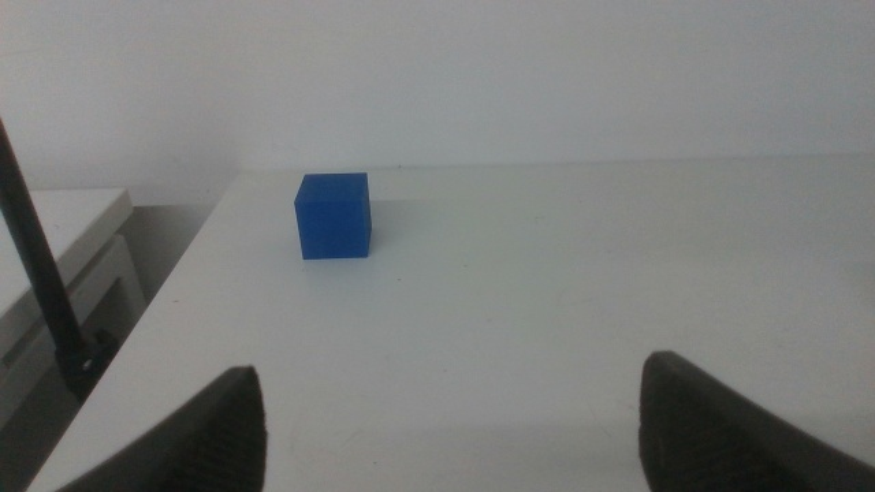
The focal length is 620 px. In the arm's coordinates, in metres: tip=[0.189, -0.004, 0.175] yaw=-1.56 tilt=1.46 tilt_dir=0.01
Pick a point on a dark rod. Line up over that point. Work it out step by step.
Dark rod: pixel (40, 274)
Where the gripper would land: below the image
Gap right in the image ~ -0.291 m
Gap up in the image ~ 0.297 m
Image right, in the arm's axes = (cos(yaw), sin(yaw)) = (cos(-1.56), sin(-1.56)) = (0.011, -1.000)
Image up, in the arm's axes = (-sin(yaw), cos(yaw)) = (1.000, 0.011)
Move = gap right * image right + gap up * image up = -0.291 * (0.011, -1.000) + 0.297 * (1.000, 0.011) = (0.294, 0.294) m
Target = tip + move = (0.189, -0.004) + (0.294, 0.294) = (0.483, 0.290) m
Distance to move = sqrt(0.294**2 + 0.294**2) = 0.416 m
Lined up already (within 0.02 m)? 0.416 >= 0.02, so no
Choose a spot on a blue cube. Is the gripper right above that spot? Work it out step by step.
Blue cube: pixel (334, 215)
Where the gripper would land: below the image
Gap right in the image ~ -0.084 m
Gap up in the image ~ 0.339 m
Image right, in the arm's axes = (cos(yaw), sin(yaw)) = (cos(-1.56), sin(-1.56)) = (0.011, -1.000)
Image up, in the arm's axes = (-sin(yaw), cos(yaw)) = (1.000, 0.011)
Move = gap right * image right + gap up * image up = -0.084 * (0.011, -1.000) + 0.339 * (1.000, 0.011) = (0.338, 0.088) m
Target = tip + move = (0.189, -0.004) + (0.338, 0.088) = (0.527, 0.084) m
Distance to move = sqrt(0.338**2 + 0.088**2) = 0.349 m
Lined up (within 0.02 m)? 0.349 >= 0.02, so no
